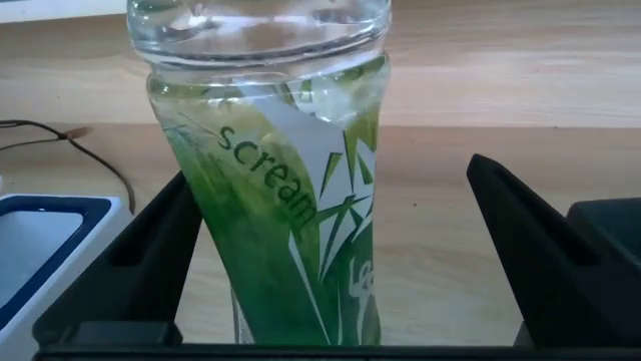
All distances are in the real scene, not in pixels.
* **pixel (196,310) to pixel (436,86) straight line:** 14.0 inches
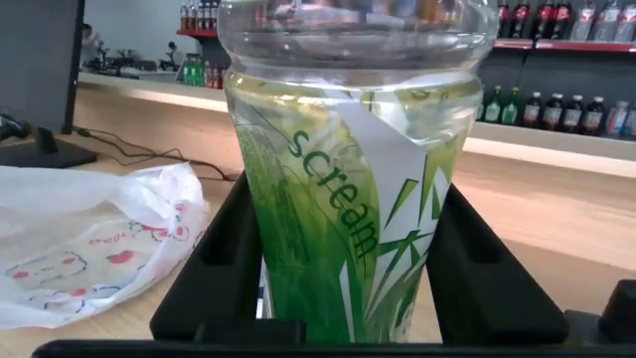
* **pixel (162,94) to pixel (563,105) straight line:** 79.4 inches
